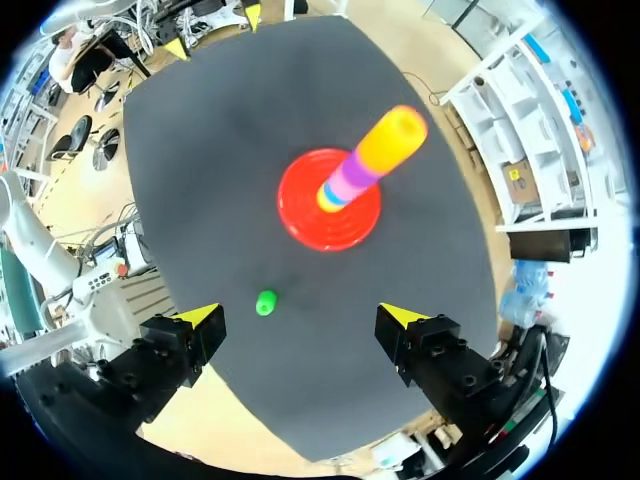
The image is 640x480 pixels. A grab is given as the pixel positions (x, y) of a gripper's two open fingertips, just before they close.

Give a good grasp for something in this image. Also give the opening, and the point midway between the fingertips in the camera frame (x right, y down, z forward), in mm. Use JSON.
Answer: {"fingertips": [[355, 125], [410, 176]], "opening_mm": 51, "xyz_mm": [52, -57, 129]}

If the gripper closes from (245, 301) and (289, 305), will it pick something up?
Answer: Yes

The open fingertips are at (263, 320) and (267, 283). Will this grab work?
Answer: Yes

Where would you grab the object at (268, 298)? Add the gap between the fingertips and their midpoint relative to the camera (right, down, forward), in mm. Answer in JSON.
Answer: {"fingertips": [[253, 295], [281, 306]], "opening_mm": 47, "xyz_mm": [-63, 105, 312]}

